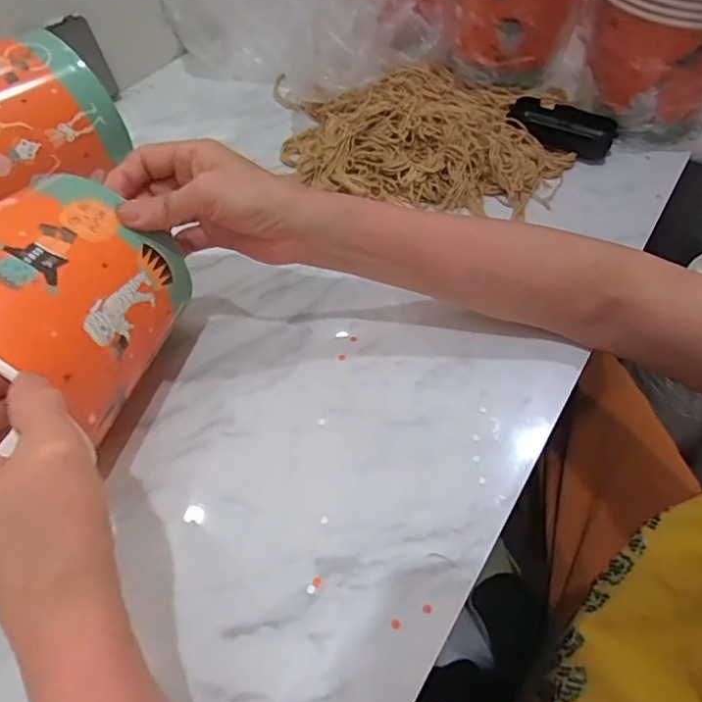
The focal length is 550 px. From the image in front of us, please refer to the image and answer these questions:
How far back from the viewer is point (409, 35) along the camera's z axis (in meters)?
0.590

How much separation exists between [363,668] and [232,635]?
0.078 m

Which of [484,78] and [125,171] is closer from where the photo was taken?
[125,171]

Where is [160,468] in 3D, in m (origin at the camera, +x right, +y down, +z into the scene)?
(-0.129, 0.079, 0.401)

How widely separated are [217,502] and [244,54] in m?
0.509

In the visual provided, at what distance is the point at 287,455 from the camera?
1.308ft

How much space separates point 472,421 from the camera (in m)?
0.399

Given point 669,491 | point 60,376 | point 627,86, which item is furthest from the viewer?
point 669,491

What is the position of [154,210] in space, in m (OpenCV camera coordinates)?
(-0.124, -0.090, 0.357)

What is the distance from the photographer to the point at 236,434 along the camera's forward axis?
0.408 metres

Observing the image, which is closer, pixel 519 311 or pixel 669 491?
pixel 519 311

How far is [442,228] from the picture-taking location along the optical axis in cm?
37.6

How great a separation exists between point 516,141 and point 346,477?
0.355m

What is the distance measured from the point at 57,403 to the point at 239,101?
0.470 meters

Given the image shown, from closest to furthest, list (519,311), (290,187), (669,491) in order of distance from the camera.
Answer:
(290,187), (519,311), (669,491)

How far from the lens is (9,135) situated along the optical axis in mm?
424

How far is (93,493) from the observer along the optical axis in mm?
254

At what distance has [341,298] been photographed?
1.508 feet

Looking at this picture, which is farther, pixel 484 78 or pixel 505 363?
pixel 484 78

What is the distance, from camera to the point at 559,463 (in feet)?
1.951

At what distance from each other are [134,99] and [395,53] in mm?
307

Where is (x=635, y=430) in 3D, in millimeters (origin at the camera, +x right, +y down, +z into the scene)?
(316, 88, 593)

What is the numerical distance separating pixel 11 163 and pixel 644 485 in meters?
0.646
